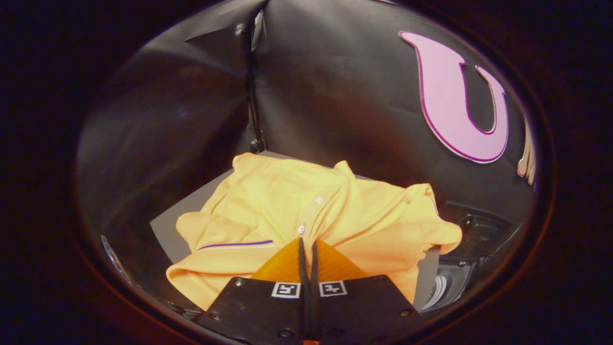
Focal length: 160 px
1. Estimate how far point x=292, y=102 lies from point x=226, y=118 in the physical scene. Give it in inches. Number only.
5.4
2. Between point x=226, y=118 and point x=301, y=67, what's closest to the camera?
point x=301, y=67
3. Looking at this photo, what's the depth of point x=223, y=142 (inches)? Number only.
11.1
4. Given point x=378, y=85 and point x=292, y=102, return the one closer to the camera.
point x=378, y=85
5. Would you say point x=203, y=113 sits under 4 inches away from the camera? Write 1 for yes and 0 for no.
0
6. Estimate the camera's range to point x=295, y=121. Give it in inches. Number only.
10.9
